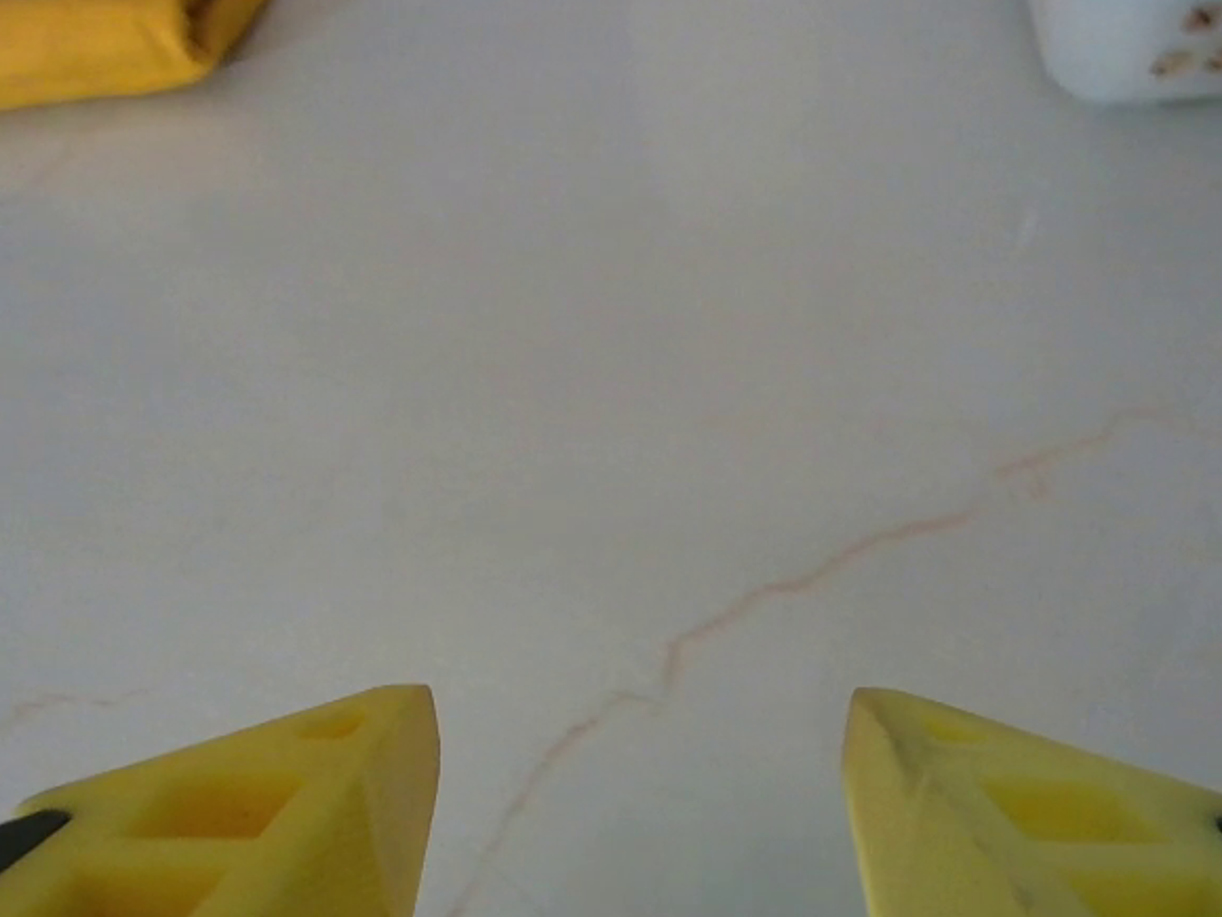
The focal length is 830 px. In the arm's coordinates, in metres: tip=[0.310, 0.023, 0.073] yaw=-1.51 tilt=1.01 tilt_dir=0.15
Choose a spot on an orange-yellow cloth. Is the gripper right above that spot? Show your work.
Orange-yellow cloth: pixel (74, 11)
Spot straight below the gripper: (687, 794)
Gap right in the picture ≈ -0.174 m
Gap up in the picture ≈ 0.211 m
Picture right, in the arm's axes = (cos(yaw), sin(yaw)) = (cos(-1.51), sin(-1.51)) = (0.061, -0.998)
Picture up, in the arm's axes = (-sin(yaw), cos(yaw)) = (0.998, 0.061)
Move = gap right · picture right + gap up · picture up = -0.174 · (0.061, -0.998) + 0.211 · (0.998, 0.061) = (0.200, 0.187) m
Target = tip + move = (0.310, 0.023) + (0.200, 0.187) = (0.510, 0.210) m
Length of the move = √(0.200² + 0.187²) = 0.274 m
Lined up (within 0.02 m)? 0.274 ≥ 0.02, so no
